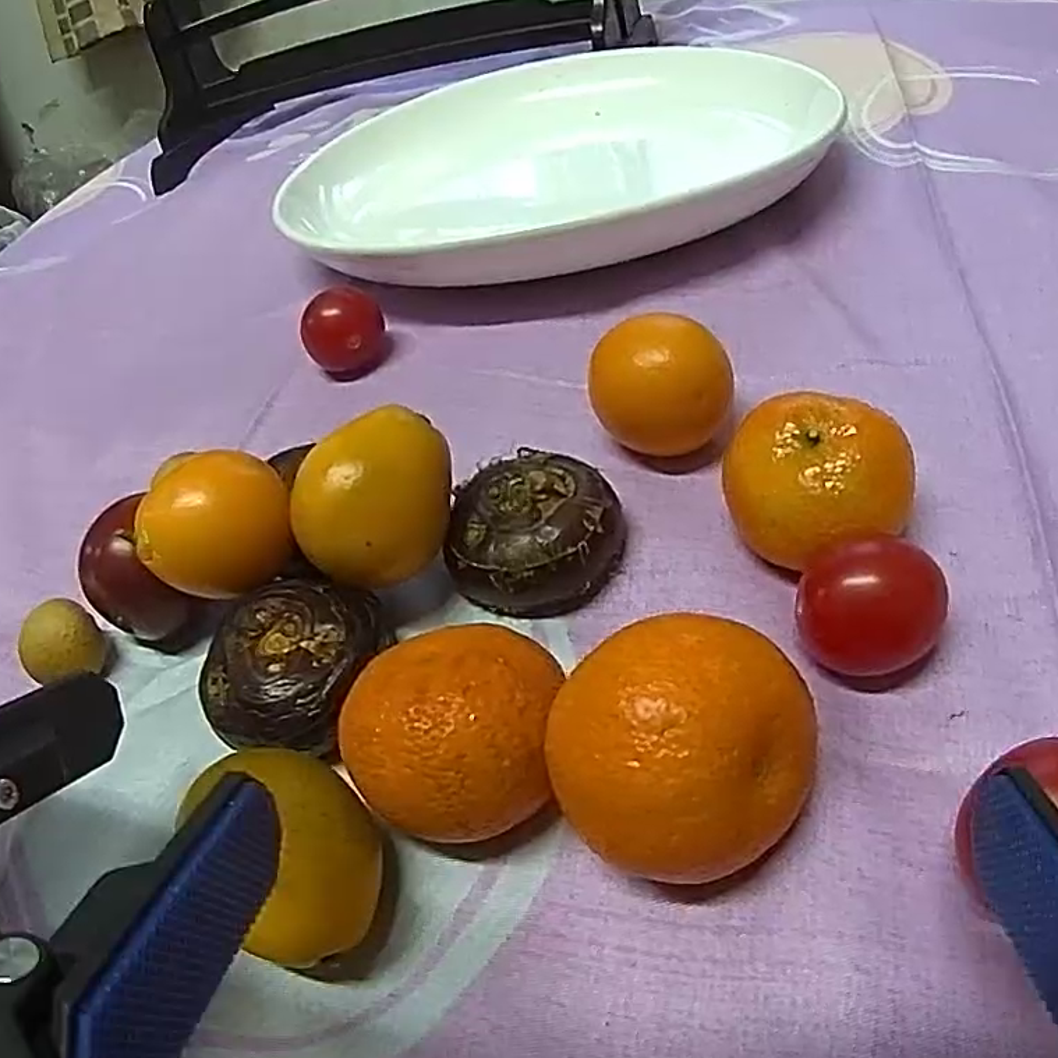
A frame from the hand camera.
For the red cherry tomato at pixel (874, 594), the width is 3.0 cm.
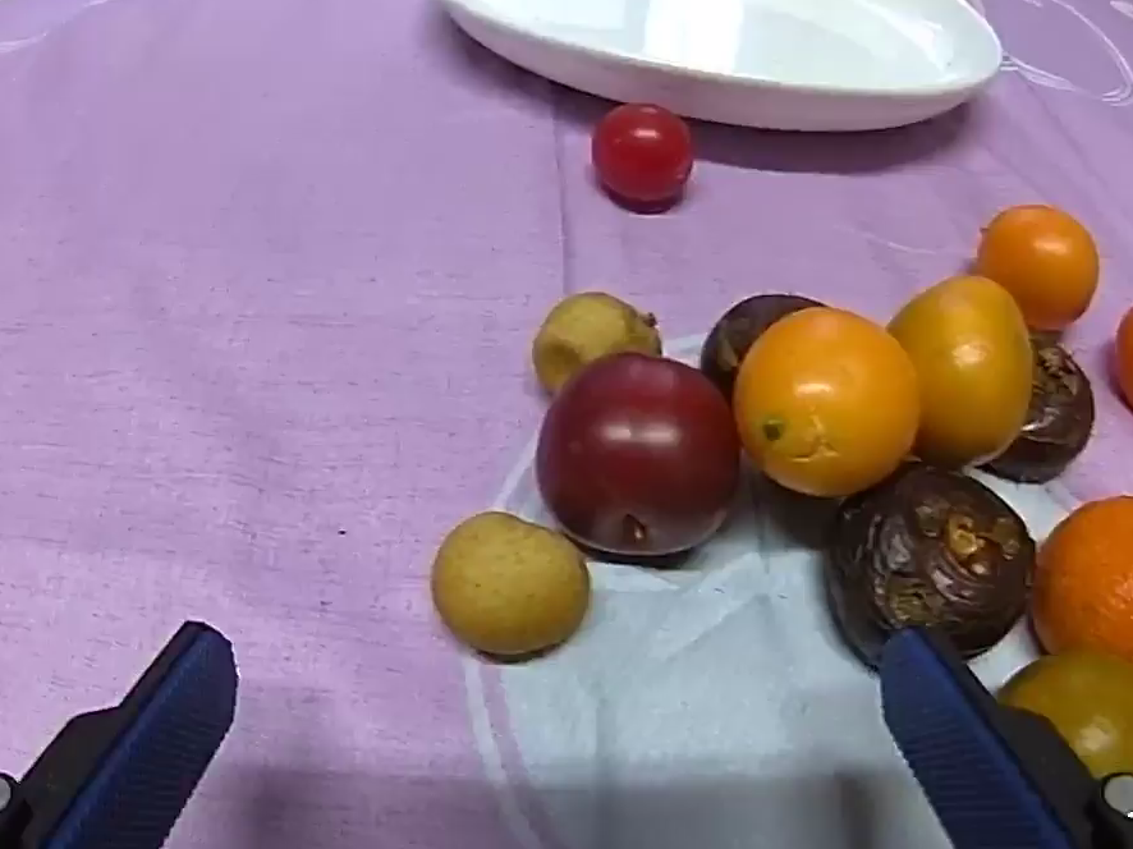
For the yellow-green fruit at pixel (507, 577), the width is 2.8 cm.
